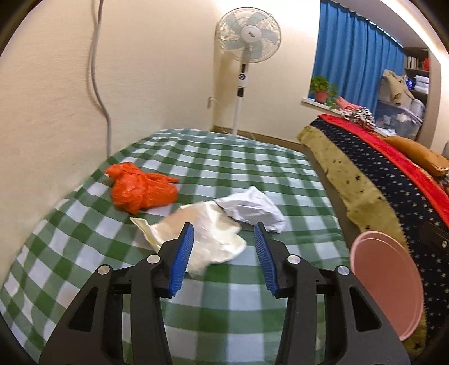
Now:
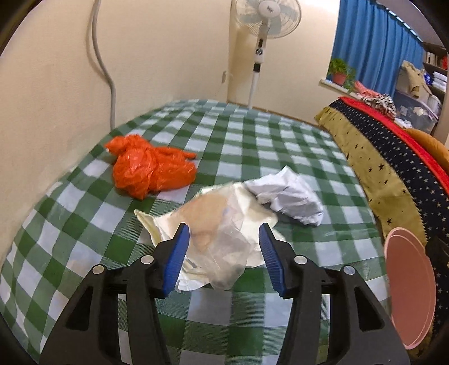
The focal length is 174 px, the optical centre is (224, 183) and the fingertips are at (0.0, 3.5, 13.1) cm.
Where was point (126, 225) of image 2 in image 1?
[123, 233]
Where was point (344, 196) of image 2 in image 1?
[308, 207]
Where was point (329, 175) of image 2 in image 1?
[296, 190]
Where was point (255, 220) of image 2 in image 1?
[222, 228]
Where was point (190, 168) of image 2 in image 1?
[173, 190]
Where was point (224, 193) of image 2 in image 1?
[198, 208]
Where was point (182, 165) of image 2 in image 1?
[166, 187]
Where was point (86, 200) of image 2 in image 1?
[90, 214]
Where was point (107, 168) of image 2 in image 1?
[106, 189]
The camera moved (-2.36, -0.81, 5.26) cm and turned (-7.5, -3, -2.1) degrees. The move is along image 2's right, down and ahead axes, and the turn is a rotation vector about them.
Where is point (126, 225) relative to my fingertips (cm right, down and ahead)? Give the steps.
Match in image 1: (123, 233)
Lens distortion: too large to triangulate
Depth by eye ≈ 15.0 cm
Right of the camera ≈ -9.8 cm
Down from the camera ≈ 4.2 cm
From the fingertips = (right, down, depth) - fingertips = (-9.8, 4.2, 15.0) - (0.0, 3.5, 13.1) = (-9.8, 0.7, 1.9) cm
Would closing now pinch that exact spot? no
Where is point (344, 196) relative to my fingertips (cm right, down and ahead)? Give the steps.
Match in image 1: (308, 207)
Lens distortion: too large to triangulate
Depth by eye ≈ 22.2 cm
Right of the camera ≈ 18.6 cm
Down from the camera ≈ 2.0 cm
From the fingertips = (right, down, depth) - fingertips = (18.6, 2.0, 22.2) - (0.0, 3.5, 13.1) = (18.6, -1.5, 9.1) cm
Would closing now pinch that exact spot? no
